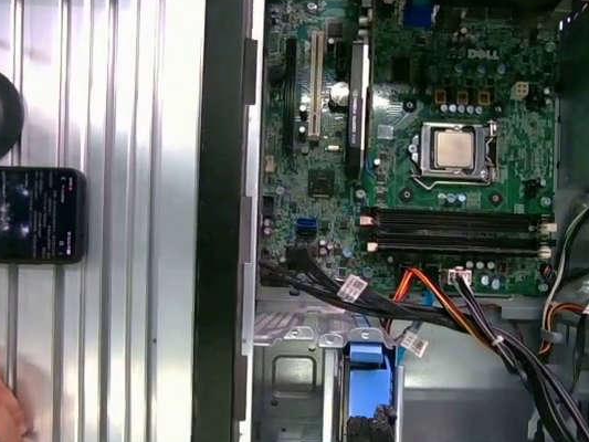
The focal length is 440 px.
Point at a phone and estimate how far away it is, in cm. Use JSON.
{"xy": [37, 203], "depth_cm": 36.0}
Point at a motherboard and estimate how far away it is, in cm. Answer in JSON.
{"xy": [410, 115], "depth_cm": 36.7}
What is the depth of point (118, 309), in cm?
37.6
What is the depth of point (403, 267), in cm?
35.4
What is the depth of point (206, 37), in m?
0.203
